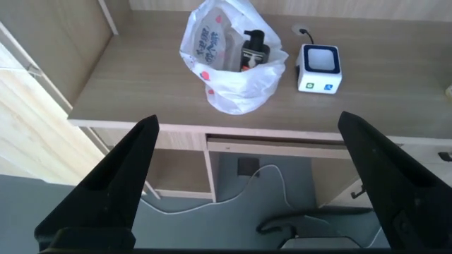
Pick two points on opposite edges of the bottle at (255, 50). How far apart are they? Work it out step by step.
Physical size ~ 6.5 cm
Endpoints: (241, 50), (270, 50)
Size in pixels = 270 - 241 = 29 px
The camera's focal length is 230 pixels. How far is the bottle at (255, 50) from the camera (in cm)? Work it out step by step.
Depth = focal length * physical size / size in pixels = 230 * 6.5 / 29 = 51.6 cm
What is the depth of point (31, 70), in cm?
48.5
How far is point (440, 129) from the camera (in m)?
0.545
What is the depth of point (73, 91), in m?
0.591
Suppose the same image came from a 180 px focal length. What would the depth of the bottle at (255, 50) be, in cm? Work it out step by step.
Depth = focal length * physical size / size in pixels = 180 * 6.5 / 29 = 40.3 cm
